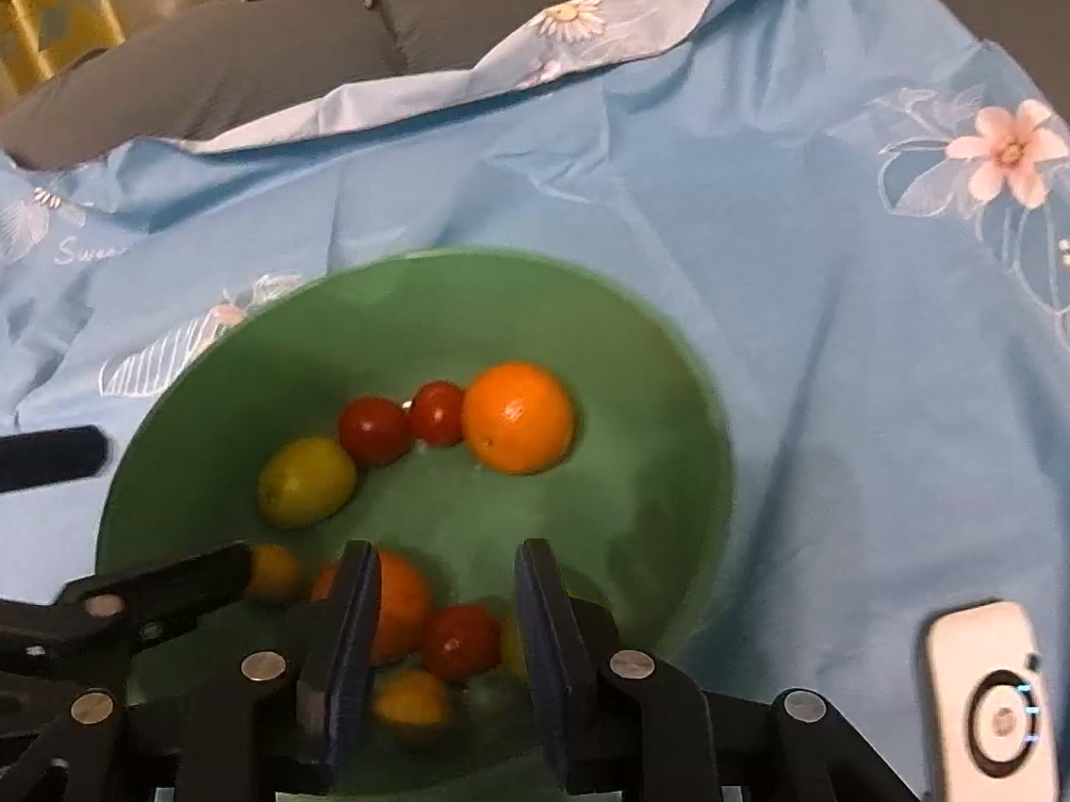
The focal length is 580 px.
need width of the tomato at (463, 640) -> Around 1.0 inches
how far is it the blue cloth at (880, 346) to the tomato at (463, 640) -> Around 9.8 inches
